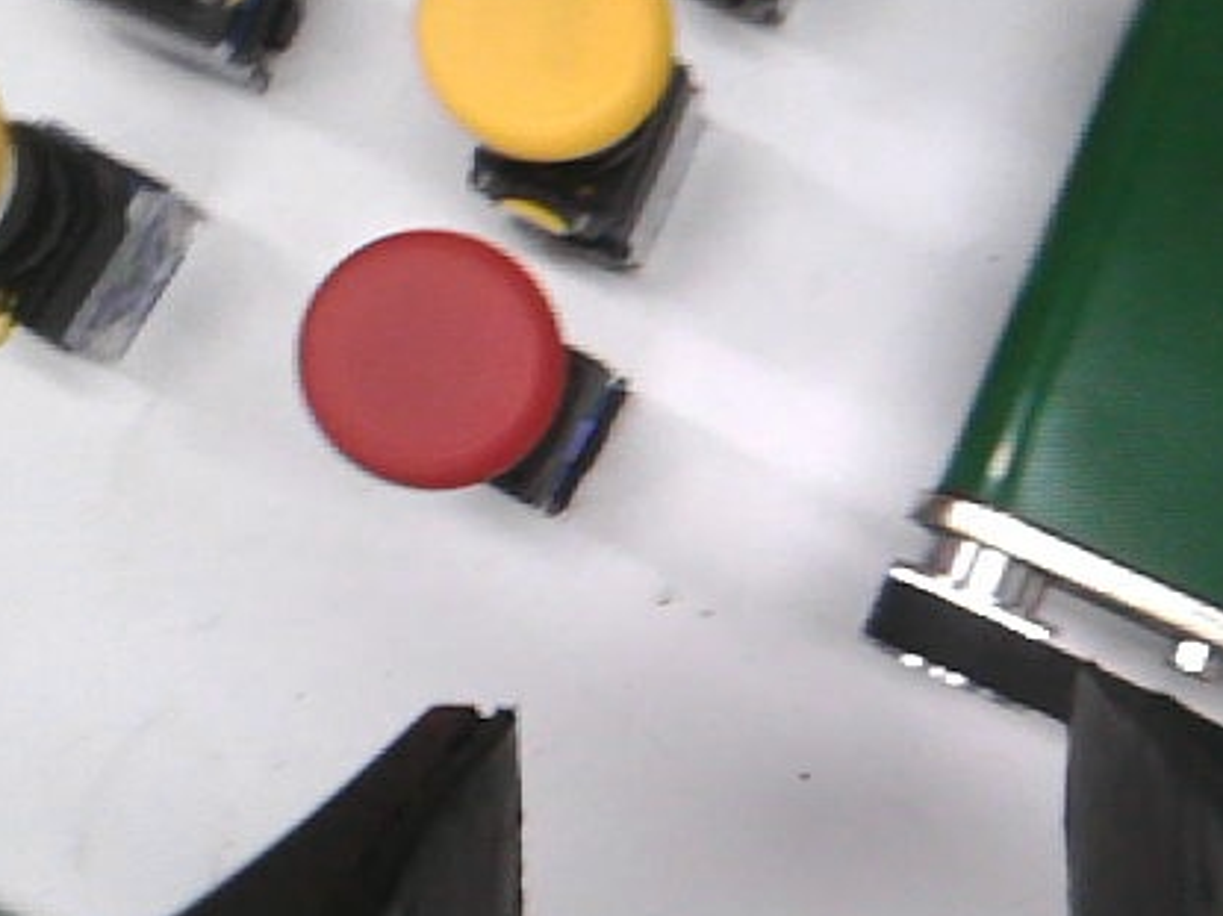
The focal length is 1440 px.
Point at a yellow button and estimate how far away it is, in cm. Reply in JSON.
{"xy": [543, 33], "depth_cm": 21.3}
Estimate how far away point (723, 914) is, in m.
0.27
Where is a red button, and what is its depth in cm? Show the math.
Position in the image: (434, 360)
Edges: (299, 359), (567, 359)
Apparent size = 567 - 299 = 268 px
Physical size: about 3.8 cm
Depth = focal length * physical size / apparent size = 1440 * 3.8 / 268 = 20.4 cm
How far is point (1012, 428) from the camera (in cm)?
21.2
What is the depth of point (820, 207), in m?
0.28
